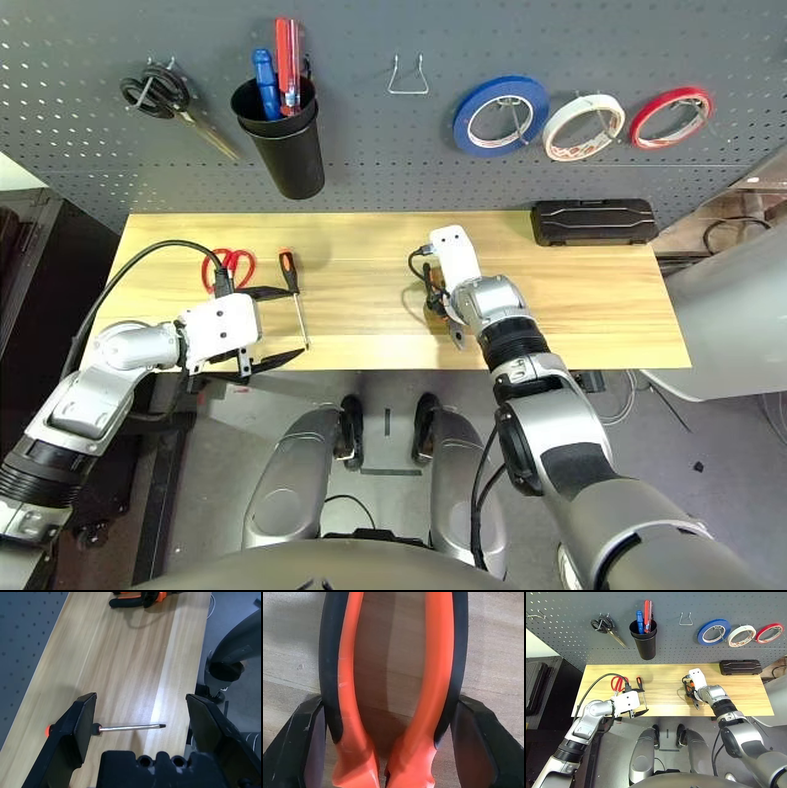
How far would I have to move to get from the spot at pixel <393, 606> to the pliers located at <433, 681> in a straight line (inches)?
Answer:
1.3
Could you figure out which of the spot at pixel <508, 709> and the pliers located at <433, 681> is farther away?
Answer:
spot at pixel <508, 709>
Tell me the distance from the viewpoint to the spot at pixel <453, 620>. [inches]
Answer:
4.0
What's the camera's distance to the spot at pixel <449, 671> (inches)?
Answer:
4.1
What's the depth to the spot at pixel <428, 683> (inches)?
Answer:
4.2
